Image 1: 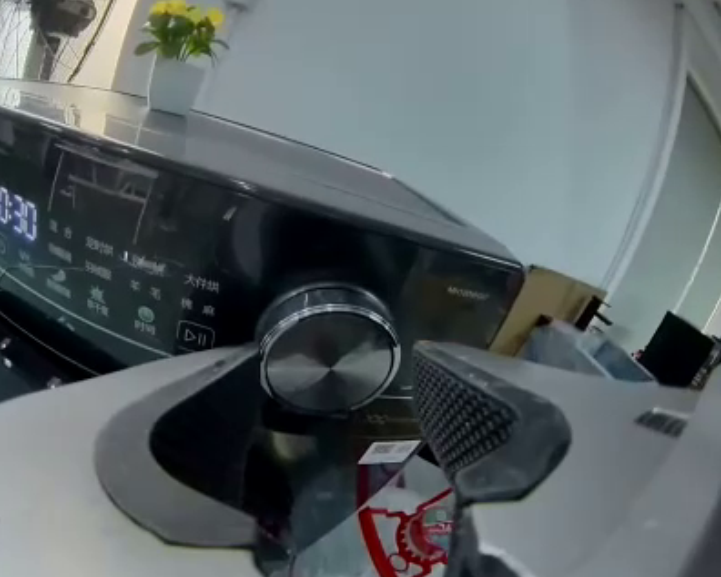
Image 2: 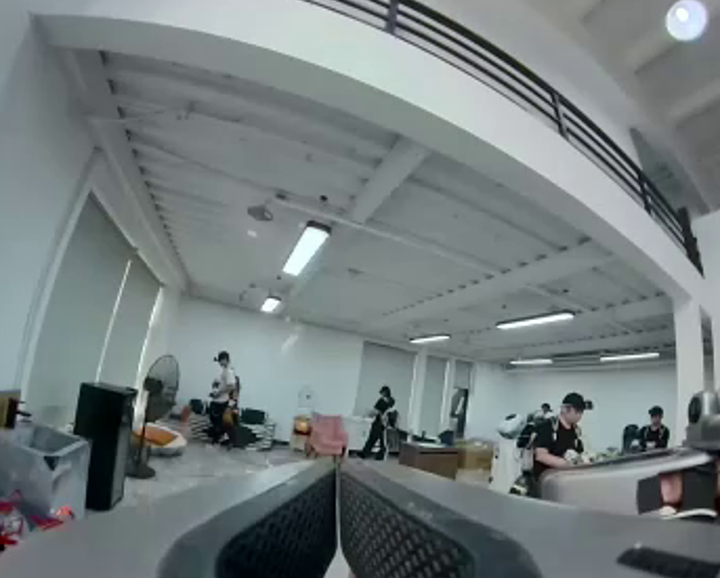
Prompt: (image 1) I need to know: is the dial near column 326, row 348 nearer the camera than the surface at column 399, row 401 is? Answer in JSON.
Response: {"result": true}

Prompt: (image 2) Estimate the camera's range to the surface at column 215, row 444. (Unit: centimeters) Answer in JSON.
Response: {"result_cm": 474.1}

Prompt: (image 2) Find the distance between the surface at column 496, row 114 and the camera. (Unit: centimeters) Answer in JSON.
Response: {"result_cm": 154.4}

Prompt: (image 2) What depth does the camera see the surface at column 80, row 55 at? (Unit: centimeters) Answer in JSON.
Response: {"result_cm": 111.0}

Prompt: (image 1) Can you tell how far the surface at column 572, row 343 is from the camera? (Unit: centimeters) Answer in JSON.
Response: {"result_cm": 102.3}

